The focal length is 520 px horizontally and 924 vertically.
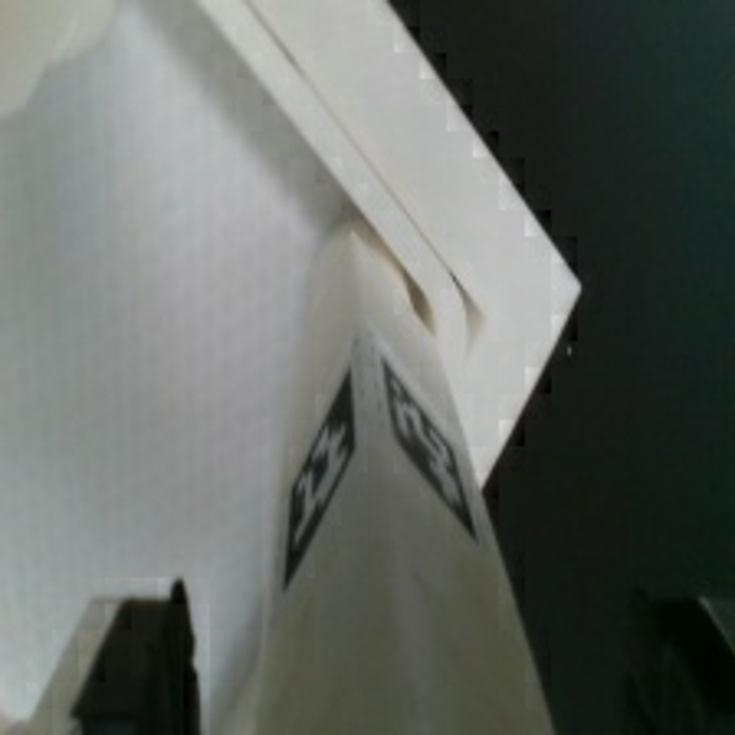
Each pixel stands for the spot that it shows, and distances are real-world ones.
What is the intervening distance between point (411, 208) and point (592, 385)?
0.292ft

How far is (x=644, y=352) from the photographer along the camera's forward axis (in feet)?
0.619

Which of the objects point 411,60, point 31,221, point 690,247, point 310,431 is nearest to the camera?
point 310,431

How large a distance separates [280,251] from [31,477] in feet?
0.314

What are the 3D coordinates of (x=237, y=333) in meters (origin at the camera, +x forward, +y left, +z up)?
(0.171, 0.045, 0.005)

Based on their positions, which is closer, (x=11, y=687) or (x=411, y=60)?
(x=411, y=60)

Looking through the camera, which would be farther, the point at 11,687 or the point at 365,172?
the point at 11,687

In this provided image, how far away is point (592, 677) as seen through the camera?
0.220 m

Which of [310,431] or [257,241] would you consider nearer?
[310,431]

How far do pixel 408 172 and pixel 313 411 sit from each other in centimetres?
4.9

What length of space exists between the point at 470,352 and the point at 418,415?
53 mm

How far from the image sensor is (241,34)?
0.129 m

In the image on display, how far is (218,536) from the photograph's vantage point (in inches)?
7.37

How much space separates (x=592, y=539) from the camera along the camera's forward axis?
0.671ft

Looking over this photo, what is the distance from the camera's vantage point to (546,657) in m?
0.216

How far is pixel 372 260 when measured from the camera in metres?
0.144

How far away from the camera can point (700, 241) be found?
0.181 metres

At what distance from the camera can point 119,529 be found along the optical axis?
7.20 inches

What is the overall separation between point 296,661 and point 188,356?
110 millimetres

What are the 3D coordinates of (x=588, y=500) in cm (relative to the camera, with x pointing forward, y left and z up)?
(20.0, -8.3, -3.0)

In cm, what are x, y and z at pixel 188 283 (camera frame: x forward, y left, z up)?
(16.6, 5.9, 1.4)

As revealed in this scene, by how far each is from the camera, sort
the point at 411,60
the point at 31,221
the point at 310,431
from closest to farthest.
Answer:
the point at 310,431 → the point at 411,60 → the point at 31,221

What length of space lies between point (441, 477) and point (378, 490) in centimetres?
2.2
